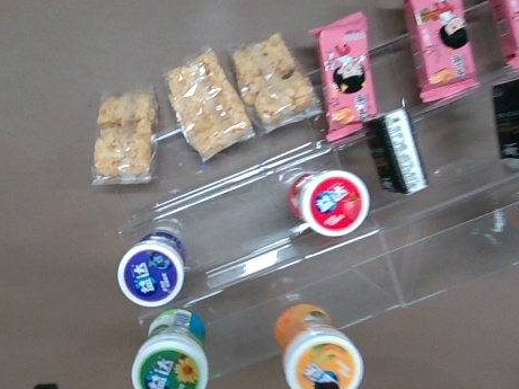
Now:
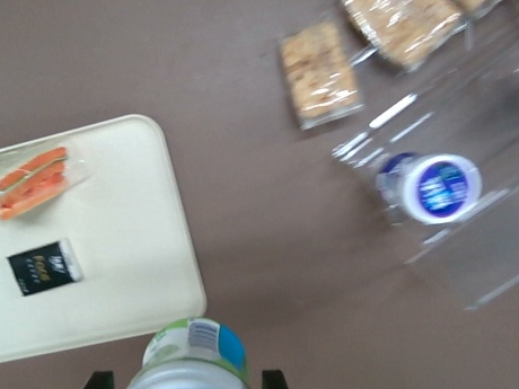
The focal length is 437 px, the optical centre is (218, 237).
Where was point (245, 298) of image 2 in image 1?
[20, 327]
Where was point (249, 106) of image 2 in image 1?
[65, 148]
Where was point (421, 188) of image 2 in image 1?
[132, 269]
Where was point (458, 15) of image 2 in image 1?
[246, 124]
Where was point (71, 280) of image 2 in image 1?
out of view
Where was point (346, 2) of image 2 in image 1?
[169, 82]
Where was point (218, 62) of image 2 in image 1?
[45, 99]
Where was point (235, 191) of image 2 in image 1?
[33, 222]
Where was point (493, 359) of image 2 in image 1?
out of view
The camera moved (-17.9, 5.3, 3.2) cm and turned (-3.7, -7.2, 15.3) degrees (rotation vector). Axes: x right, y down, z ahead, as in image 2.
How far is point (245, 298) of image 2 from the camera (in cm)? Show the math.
Match in image 1: (20, 327)
Lens distortion: small
Corrected for the turn = (20, 327) rotated by (3.7, 7.2, -15.3) degrees = (109, 334)
Shift in x = 109 - 245 = -136 px
Pixels from centre = 109 - 218 = -109 px
Depth = (focal length * move right - pixels from centre * move ahead) / shift = (437 * (-17.9) - (-109) * 3.2) / (-136) = (-7822.3 - (-348.8)) / (-136) = -7473.5 / (-136) = 55.0 cm
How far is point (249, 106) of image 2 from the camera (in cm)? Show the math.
Match in image 1: (65, 148)
Lens distortion: small
Corrected for the turn = (65, 148) rotated by (3.7, 7.2, -15.3) degrees = (101, 158)
Shift in x = 101 - 249 = -148 px
Pixels from centre = 101 - 218 = -117 px
Depth = (focal length * move right - pixels from centre * move ahead) / shift = (437 * (-17.9) - (-117) * 3.2) / (-148) = (-7822.3 - (-374.4)) / (-148) = -7447.9 / (-148) = 50.3 cm
